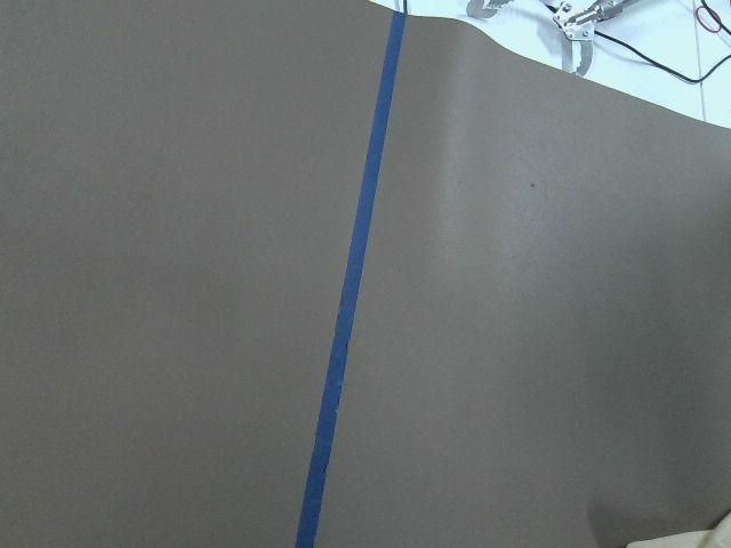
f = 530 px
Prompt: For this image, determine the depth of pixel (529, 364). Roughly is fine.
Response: Approximately 14 in

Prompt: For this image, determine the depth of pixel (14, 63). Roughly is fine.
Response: Approximately 12 in

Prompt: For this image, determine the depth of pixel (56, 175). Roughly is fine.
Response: Approximately 12 in

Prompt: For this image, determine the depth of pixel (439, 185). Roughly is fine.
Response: Approximately 14 in

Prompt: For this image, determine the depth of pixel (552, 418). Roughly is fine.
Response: Approximately 13 in

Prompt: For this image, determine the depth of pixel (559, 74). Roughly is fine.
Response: Approximately 17 in

